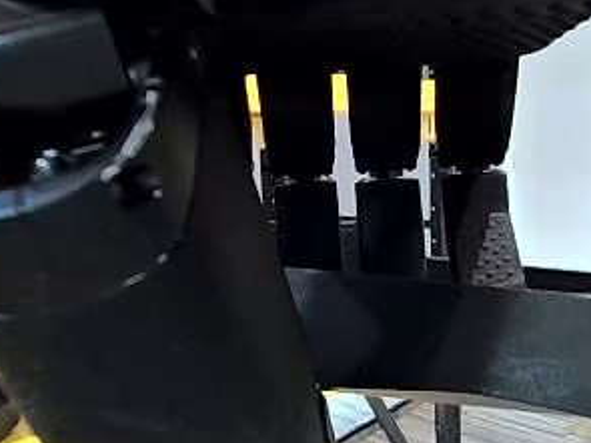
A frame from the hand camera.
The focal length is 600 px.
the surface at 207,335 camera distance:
7.0 centimetres
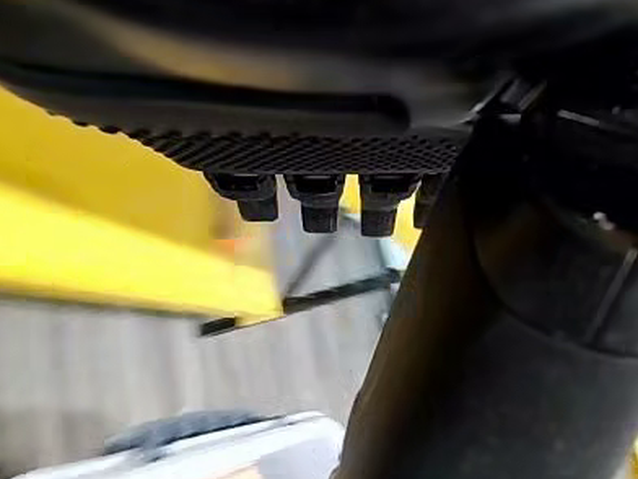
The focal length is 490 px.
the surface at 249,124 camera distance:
6.7 centimetres
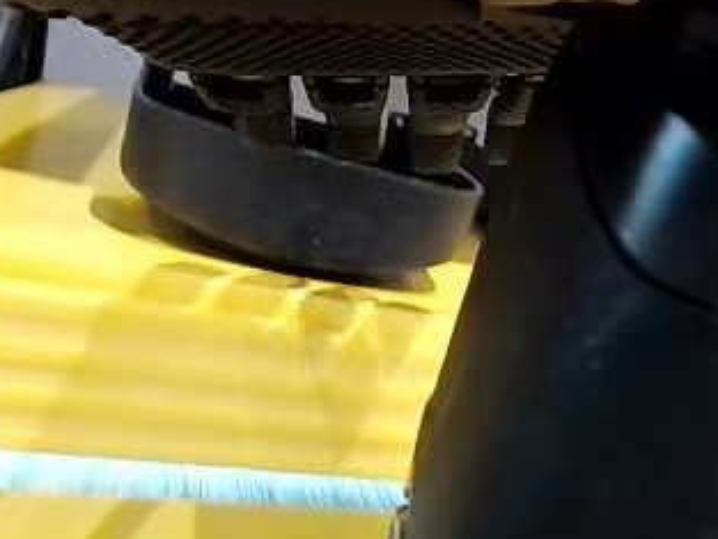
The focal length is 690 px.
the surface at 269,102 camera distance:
14.1 centimetres
